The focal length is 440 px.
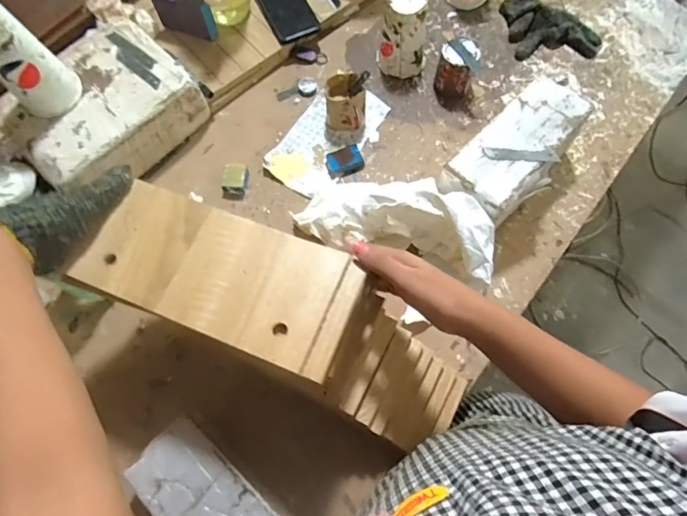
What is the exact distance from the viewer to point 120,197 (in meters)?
0.460

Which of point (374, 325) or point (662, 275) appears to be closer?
point (374, 325)

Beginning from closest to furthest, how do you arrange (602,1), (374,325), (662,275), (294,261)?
(294,261), (374,325), (602,1), (662,275)

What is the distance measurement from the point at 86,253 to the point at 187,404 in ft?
0.860

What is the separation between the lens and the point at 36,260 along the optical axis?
411 mm

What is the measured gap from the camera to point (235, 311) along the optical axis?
416mm

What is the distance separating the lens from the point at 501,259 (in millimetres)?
654

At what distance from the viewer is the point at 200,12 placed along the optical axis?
74.3 cm

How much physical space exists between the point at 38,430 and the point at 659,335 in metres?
1.748

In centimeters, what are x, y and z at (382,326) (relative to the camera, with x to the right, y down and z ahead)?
(4.5, 7.9, 51.5)

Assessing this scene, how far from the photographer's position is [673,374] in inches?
55.85

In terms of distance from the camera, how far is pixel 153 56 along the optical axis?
2.288 feet

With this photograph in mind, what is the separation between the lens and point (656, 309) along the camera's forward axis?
5.023 feet

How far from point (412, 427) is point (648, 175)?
1.547 m

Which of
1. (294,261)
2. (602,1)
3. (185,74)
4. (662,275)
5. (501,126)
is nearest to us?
(294,261)

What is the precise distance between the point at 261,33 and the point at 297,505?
0.761 meters

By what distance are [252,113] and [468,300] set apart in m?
0.554

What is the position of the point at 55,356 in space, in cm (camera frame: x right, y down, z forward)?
(-22.8, 7.8, 35.0)

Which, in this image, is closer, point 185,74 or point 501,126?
point 501,126

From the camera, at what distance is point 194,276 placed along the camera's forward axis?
0.431 m

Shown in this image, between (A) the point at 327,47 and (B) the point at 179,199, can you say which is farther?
(A) the point at 327,47

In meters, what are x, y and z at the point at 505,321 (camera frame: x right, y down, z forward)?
(0.144, 0.056, 0.394)

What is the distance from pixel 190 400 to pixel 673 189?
5.954 ft
